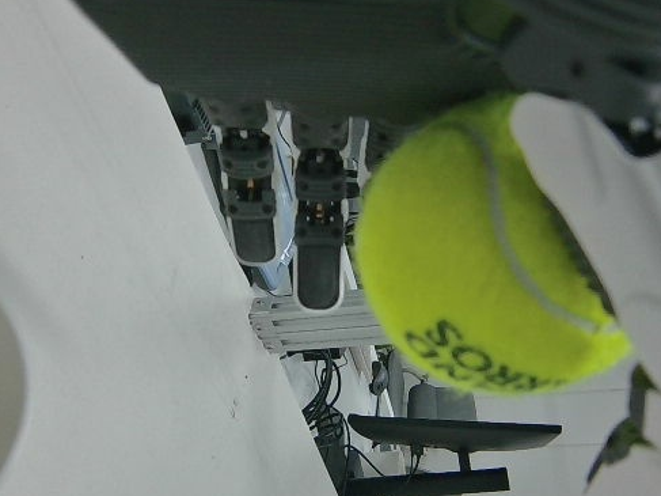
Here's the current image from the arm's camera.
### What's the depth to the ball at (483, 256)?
134mm

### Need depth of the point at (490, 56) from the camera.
98mm

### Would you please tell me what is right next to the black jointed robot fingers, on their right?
The bright yellow-green ball.

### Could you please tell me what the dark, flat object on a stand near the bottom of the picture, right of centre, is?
It looks like a computer monitor on a stand.

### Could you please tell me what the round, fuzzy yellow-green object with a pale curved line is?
A tennis ball.

